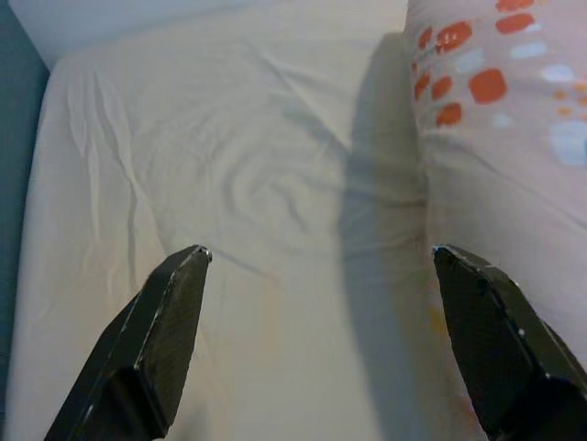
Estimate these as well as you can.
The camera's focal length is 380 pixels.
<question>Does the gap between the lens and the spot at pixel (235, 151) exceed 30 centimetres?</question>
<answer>yep</answer>
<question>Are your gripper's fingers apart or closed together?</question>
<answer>Apart, open</answer>
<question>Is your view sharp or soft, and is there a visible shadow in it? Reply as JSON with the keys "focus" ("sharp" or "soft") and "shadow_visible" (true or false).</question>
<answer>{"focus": "soft", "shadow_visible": true}</answer>
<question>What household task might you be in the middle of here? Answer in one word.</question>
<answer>bedmaking</answer>
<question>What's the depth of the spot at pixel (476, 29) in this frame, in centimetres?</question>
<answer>I'd estimate 34.0 centimetres.</answer>
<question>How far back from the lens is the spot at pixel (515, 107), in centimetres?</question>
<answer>28.8 centimetres.</answer>
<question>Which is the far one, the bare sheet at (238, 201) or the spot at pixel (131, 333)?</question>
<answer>The bare sheet at (238, 201) is farther.</answer>
